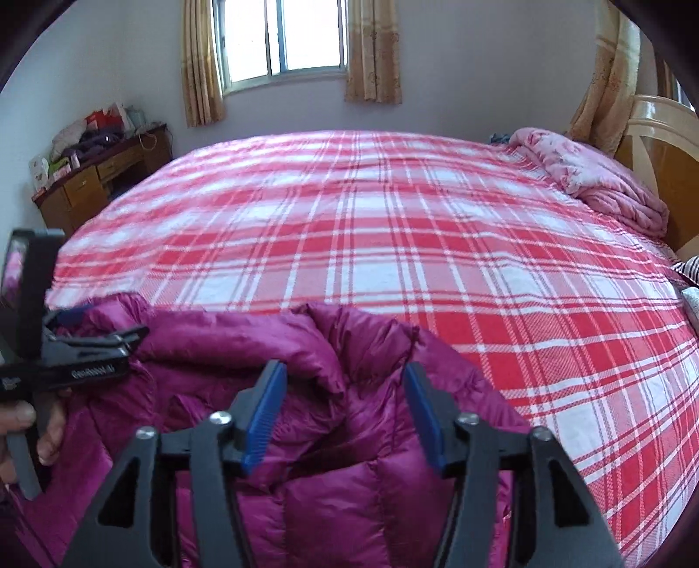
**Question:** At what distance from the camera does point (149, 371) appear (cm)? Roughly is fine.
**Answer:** Depth: 15 cm.

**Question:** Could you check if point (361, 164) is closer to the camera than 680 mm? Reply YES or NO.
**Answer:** YES.

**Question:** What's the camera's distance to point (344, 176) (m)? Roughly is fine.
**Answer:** Around 0.47 m.

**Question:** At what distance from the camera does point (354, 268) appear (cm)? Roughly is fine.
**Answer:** Around 26 cm.

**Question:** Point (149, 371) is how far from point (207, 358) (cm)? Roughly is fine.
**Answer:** My estimate is 6 cm.

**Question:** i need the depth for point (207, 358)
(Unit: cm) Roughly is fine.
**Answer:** 15 cm or so.

